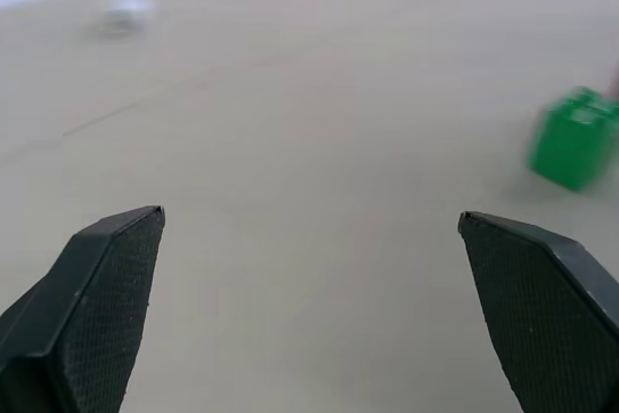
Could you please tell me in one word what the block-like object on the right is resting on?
Surface
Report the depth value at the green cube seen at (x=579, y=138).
In camera coordinates, the green cube seen at (x=579, y=138) has a depth of 22.9cm.
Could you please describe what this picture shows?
Two dark gripper fingers point over a pale surface, with a blurry green block-like object on the right and a small, indistinct shiny item at the top left.
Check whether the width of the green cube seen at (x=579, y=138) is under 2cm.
no
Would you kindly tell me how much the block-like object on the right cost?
Sorry, the photo can't tell.
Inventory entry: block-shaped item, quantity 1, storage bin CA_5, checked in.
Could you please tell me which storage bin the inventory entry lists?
Storage bin CA_5
